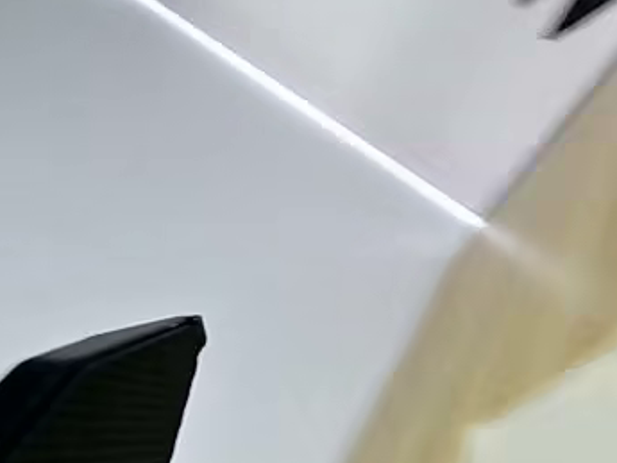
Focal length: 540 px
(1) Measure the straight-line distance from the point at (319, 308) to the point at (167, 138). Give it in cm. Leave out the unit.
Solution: 36.3
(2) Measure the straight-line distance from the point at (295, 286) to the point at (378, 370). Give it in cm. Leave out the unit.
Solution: 17.7
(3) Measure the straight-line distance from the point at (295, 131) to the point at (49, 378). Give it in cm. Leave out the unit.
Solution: 97.7
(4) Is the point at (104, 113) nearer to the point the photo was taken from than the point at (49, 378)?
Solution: no
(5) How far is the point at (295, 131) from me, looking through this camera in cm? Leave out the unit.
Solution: 102.5
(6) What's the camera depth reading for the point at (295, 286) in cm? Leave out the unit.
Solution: 81.6
